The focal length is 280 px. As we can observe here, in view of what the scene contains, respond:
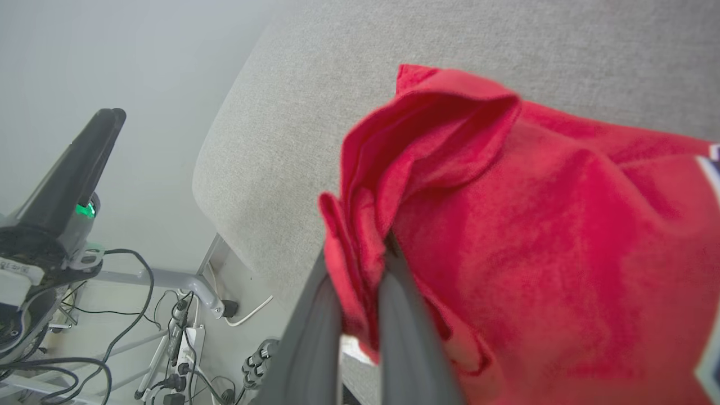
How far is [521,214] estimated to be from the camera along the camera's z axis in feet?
0.433

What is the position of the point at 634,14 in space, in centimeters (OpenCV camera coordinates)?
(14.4, -9.7, 13.5)

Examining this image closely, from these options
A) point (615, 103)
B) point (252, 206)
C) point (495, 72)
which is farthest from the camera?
point (252, 206)

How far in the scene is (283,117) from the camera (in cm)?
30.9

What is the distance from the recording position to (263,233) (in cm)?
28.1

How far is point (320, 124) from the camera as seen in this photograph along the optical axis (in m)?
0.264

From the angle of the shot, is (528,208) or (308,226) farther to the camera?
(308,226)

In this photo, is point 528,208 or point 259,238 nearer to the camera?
point 528,208

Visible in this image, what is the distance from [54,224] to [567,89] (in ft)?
1.018

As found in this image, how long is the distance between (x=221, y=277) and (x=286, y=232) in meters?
0.889

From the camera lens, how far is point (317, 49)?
1.037 feet

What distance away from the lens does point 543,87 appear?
15.1 cm

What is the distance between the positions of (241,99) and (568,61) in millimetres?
398

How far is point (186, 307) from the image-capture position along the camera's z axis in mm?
1016

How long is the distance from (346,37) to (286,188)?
169mm

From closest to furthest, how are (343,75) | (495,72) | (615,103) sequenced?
(615,103) < (495,72) < (343,75)

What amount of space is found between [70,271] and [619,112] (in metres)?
0.344

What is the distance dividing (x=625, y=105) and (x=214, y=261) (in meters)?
1.135

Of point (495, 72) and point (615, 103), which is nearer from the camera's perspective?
point (615, 103)

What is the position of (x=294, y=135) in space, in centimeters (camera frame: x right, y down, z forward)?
(-6.6, -6.6, 28.5)

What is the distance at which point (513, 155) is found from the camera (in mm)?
136

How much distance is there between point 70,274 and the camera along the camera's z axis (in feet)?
0.613

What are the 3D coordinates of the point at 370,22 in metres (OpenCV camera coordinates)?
(0.012, -0.177, 0.272)
